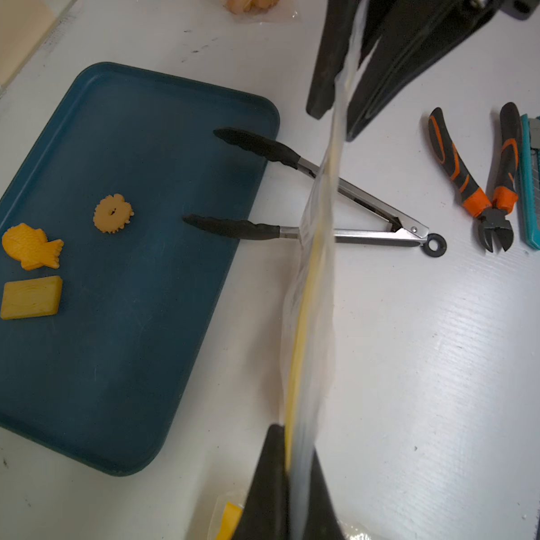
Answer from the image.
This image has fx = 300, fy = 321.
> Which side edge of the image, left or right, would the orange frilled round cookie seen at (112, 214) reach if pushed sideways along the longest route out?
Right
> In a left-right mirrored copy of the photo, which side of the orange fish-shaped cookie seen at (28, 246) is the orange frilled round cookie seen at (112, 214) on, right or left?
Left
